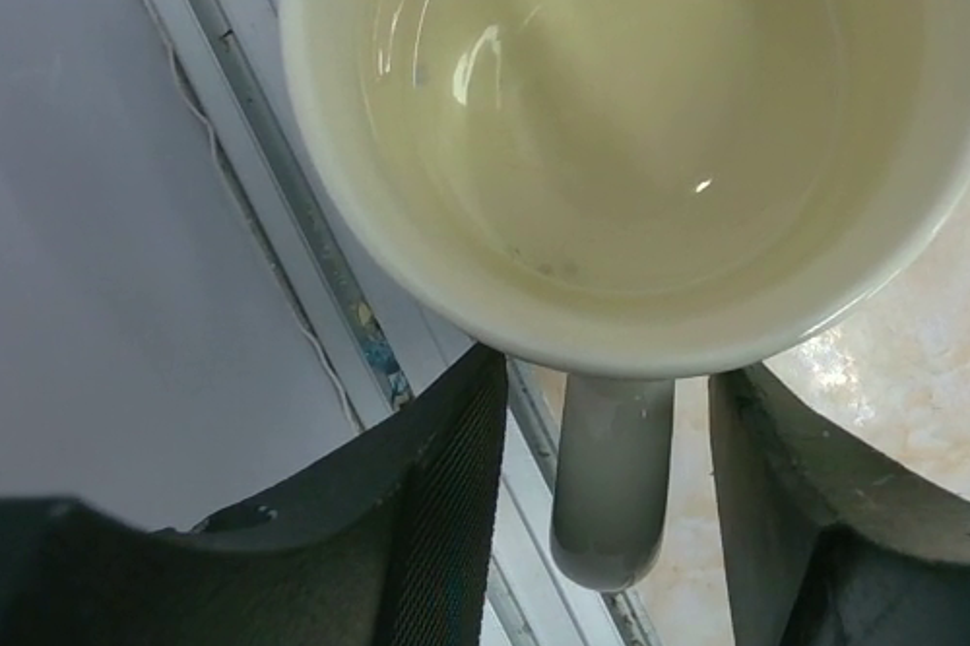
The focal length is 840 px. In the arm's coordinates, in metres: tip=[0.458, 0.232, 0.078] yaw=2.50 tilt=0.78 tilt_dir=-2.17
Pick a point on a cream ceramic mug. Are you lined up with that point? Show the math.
Cream ceramic mug: pixel (637, 340)
Where the gripper would land, going straight down: (607, 361)
Offset right in the picture ~ 0.005 m
Offset up in the picture ~ 0.013 m
Picture right, in the arm's axes = (cos(yaw), sin(yaw)) = (cos(2.50), sin(2.50)) = (-0.801, 0.598)
Picture up, in the arm's axes = (-sin(yaw), cos(yaw)) = (-0.598, -0.801)
Move = offset right * picture right + offset up * picture up = 0.005 * (-0.801, 0.598) + 0.013 * (-0.598, -0.801) = (-0.012, -0.007) m
Target = tip + move = (0.458, 0.232) + (-0.012, -0.007) = (0.446, 0.225) m
Length of the move = sqrt((-0.012)**2 + (-0.007)**2) = 0.014 m
Lined up (within 0.02 m)? 0.014 < 0.02, so yes
